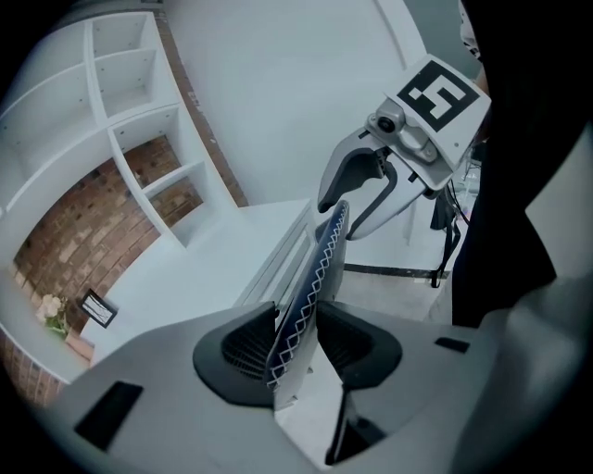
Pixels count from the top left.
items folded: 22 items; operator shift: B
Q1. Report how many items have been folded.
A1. 22 items

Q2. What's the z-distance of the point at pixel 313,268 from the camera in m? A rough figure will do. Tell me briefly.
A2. 0.11 m, roughly.

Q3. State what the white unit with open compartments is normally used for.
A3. Storing and displaying things

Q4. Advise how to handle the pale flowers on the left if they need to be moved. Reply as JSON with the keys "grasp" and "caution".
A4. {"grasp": "hold the base or container rather than the blooms", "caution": "move slowly and avoid crushing the petals"}

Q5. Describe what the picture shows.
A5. A gripper holds a thin dark blue item with a white criss-cross pattern while a second gripper bearing a black-and-white marker reaches towards it, with white shelves and a brick-patterned surface in the background.

